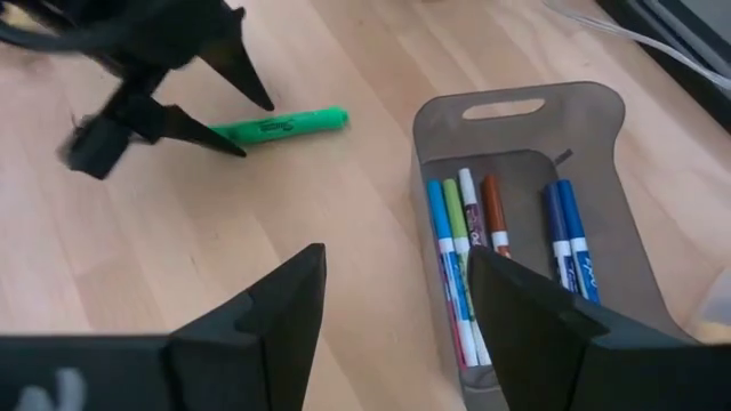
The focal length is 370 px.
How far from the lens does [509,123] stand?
27.7 cm

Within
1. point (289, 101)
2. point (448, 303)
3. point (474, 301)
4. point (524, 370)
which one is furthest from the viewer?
point (289, 101)

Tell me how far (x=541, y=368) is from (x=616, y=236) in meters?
0.273

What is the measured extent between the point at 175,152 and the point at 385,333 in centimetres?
22.5

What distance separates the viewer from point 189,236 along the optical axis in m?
0.289

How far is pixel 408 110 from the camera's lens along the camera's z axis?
0.324m

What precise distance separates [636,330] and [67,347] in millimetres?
78

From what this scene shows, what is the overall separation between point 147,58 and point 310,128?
124mm

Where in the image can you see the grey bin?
(520, 109)

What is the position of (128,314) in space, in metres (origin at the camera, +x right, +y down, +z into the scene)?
(-0.173, 0.080, 0.272)

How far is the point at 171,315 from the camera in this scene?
272mm

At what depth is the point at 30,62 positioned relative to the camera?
13.14 inches

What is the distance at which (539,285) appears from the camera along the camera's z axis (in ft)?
0.257

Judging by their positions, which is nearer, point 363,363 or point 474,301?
point 474,301

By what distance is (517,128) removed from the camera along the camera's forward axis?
28.4 cm

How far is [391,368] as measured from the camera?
263 mm

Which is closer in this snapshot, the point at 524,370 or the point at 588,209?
the point at 524,370

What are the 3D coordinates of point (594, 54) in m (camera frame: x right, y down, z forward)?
(0.215, -0.142, 0.343)
